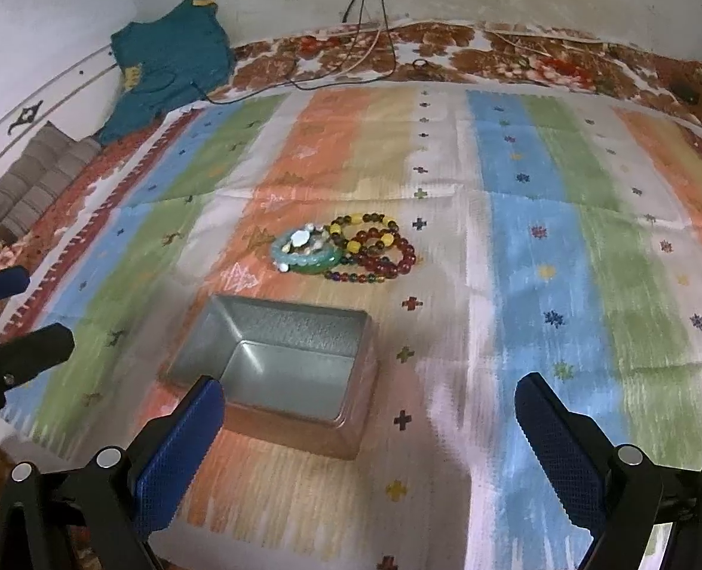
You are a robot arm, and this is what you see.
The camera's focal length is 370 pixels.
- 3D dist the surface at column 673, row 404 to the surface at column 413, row 526: 255 mm
- the surface at column 413, row 526 z-depth: 204 mm
- the surface at column 518, row 555 ↔ the surface at column 591, row 63 distance: 1041 mm
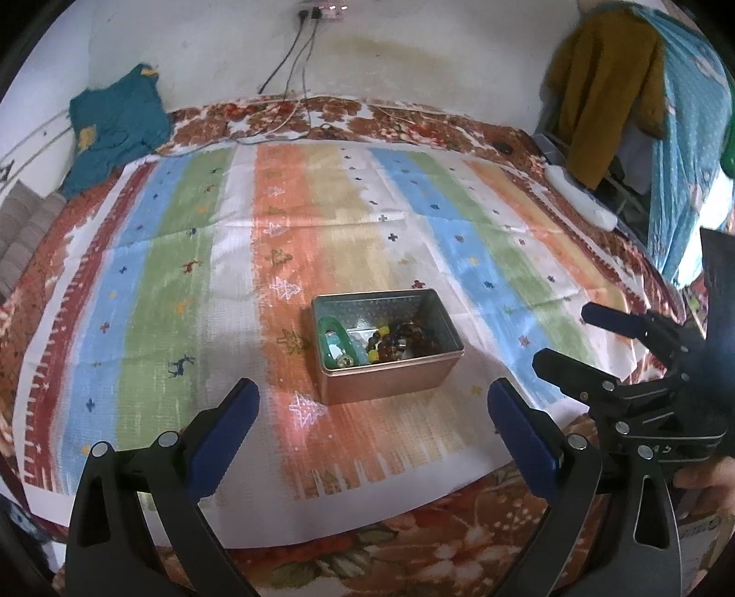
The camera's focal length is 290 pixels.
- 3D dist the surface at column 275, row 421 to the surface at column 231, row 242: 289 mm
- the surface at column 208, row 474 z-depth: 64 mm
- the surface at column 208, row 474 ↔ the surface at column 287, row 166 distance: 659 mm
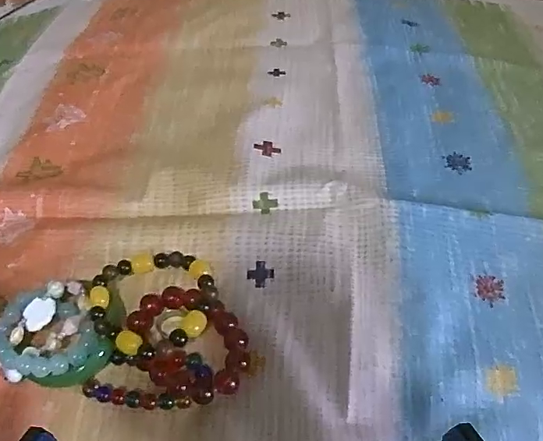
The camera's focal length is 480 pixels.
- 3D dist the surface at column 408, row 200 to the surface at column 227, row 296: 138 mm
- the surface at column 227, row 296 z-depth: 276 mm
- the surface at column 445, row 393 ↔ the surface at column 165, row 30 distance: 455 mm
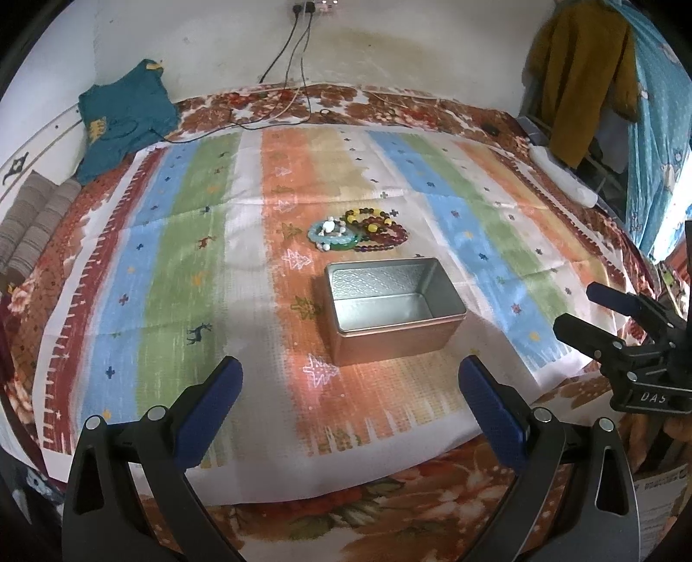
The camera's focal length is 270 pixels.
- 3D dist the surface at column 254, row 286 to the surface at column 188, row 329: 102 mm
- the surface at column 477, row 150 z-depth: 828 mm
- the surface at column 147, row 156 ↔ the surface at column 477, row 150 distance: 1115 mm
